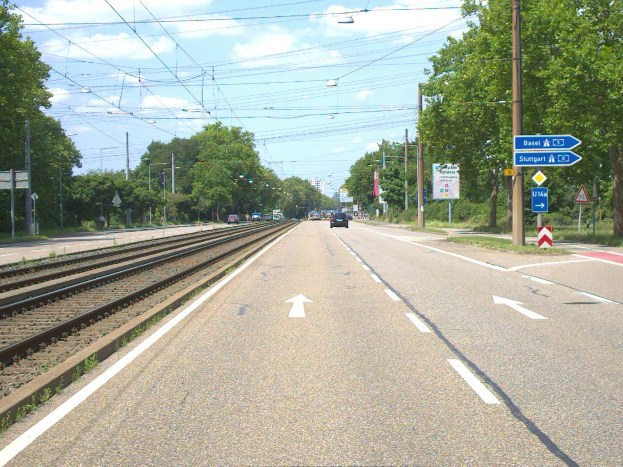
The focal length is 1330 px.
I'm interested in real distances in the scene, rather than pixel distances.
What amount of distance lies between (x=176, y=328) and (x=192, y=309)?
2.99m

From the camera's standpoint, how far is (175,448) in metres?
8.57

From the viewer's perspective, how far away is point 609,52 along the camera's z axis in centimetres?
5188

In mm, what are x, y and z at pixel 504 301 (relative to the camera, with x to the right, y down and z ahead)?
(3221, 1126, 22257)

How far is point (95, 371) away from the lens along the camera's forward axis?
12.1 m

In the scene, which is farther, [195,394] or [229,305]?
[229,305]

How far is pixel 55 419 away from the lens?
9.57 metres

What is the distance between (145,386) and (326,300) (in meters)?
10.8

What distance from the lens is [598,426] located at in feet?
31.5

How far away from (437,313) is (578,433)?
10.7 meters

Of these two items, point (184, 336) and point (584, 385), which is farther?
point (184, 336)

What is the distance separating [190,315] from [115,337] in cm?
331

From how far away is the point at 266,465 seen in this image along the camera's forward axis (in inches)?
312

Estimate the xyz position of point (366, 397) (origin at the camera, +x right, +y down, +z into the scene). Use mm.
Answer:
(447, 1326, 10889)

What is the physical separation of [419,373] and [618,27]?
4605cm

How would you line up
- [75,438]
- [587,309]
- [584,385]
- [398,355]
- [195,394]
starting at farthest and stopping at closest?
[587,309], [398,355], [584,385], [195,394], [75,438]

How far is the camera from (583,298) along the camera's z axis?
23.2 metres

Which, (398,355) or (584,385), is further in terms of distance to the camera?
(398,355)

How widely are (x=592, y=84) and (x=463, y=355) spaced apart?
1639 inches

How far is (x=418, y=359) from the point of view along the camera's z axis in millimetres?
13625

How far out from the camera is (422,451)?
841 cm

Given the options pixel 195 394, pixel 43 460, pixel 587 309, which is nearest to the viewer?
pixel 43 460

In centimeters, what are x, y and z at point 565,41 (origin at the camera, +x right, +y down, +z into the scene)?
(1097, -826, 5751)
